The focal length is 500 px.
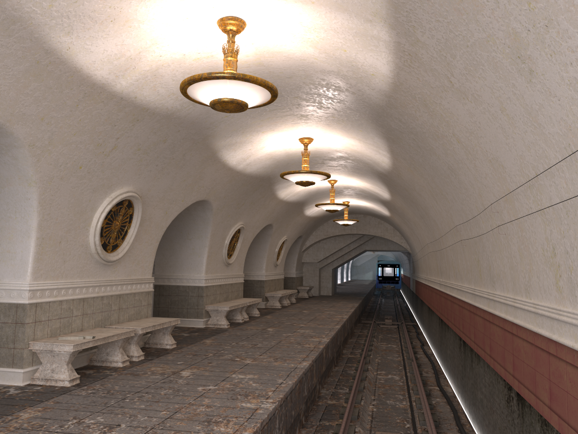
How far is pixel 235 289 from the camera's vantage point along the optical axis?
14.4 m

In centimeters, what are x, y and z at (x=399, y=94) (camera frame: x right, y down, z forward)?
(126, -139, 570)

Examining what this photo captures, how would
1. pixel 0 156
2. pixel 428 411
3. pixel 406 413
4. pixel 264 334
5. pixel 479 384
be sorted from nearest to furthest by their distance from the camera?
pixel 0 156 < pixel 479 384 < pixel 428 411 < pixel 406 413 < pixel 264 334

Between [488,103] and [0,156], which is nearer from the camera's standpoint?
[488,103]

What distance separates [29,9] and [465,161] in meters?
4.50

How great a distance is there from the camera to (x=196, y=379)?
652 centimetres

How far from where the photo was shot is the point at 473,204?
619 cm

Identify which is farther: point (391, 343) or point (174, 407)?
point (391, 343)

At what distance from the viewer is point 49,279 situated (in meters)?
6.53

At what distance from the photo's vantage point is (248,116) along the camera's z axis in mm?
8192

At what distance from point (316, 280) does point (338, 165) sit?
14.0 metres

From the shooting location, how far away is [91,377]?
649cm

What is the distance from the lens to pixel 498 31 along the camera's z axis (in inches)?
120

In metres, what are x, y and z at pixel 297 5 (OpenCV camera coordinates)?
(0.08, -1.98, 4.70)

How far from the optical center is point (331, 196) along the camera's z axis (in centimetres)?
1457

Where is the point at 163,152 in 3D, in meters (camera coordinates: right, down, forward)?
(-1.98, -1.02, 7.87)

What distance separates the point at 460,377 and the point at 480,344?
2978 mm

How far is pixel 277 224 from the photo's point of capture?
56.5 ft

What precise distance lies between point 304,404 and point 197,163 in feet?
14.9

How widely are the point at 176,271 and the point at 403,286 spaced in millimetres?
37938

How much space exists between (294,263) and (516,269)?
19.0 meters

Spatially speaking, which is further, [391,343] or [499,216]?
[391,343]

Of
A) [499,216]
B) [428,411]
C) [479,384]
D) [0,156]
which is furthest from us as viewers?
[428,411]
